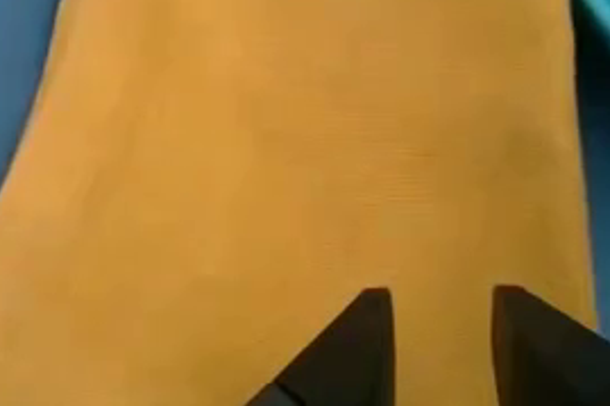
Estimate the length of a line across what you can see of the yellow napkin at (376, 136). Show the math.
Actual size ≈ 10.6 cm
Edge pixels: (46, 79), (578, 171)
Size in the image = √((578 − 46)² + (171 − 79)²) = 540 px
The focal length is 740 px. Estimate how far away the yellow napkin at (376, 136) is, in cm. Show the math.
Distance = focal length × actual size ÷ size in the image = 740 × 10.6 ÷ 540 = 14.5 cm
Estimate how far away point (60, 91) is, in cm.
14.6
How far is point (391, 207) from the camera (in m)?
0.131
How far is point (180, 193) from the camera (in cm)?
13.7
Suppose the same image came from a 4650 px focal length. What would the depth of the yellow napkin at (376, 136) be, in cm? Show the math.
Distance = focal length × actual size ÷ size in the image = 4650 × 10.6 ÷ 540 = 91.3 cm
